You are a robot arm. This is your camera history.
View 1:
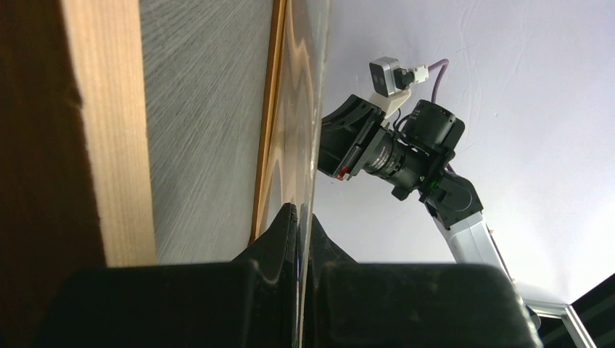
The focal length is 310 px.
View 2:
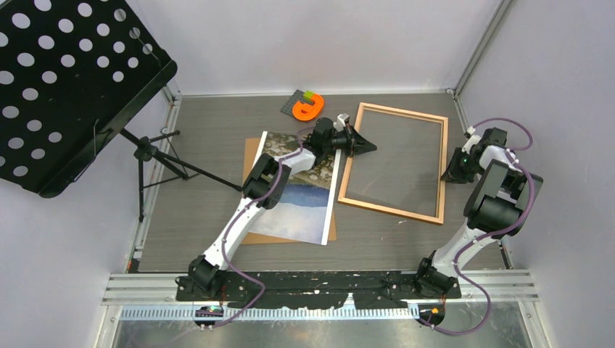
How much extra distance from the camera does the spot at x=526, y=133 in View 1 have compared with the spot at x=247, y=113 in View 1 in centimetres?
30.5 centimeters
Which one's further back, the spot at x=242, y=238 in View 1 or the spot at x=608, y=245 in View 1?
the spot at x=608, y=245 in View 1
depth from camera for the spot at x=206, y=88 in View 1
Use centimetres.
14.4 centimeters
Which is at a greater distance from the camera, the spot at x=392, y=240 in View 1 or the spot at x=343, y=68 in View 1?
the spot at x=392, y=240 in View 1
